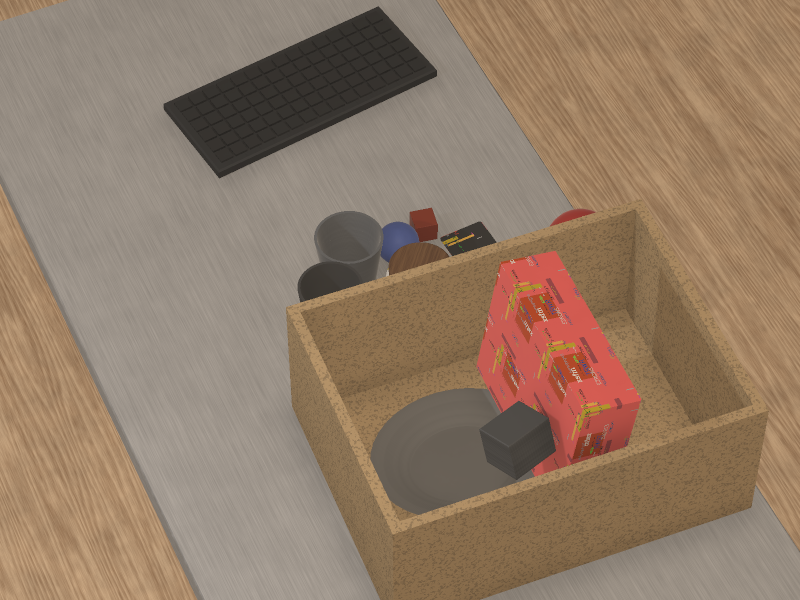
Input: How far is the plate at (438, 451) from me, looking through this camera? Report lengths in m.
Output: 2.68 metres
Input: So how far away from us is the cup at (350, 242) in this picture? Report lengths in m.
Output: 2.83 metres
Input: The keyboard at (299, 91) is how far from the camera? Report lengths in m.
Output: 3.01 metres
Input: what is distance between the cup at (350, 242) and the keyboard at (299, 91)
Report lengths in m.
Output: 0.27 metres
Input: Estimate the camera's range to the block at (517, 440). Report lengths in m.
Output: 2.50 metres
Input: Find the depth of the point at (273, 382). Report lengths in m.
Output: 2.76 metres
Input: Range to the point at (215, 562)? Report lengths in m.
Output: 2.62 metres
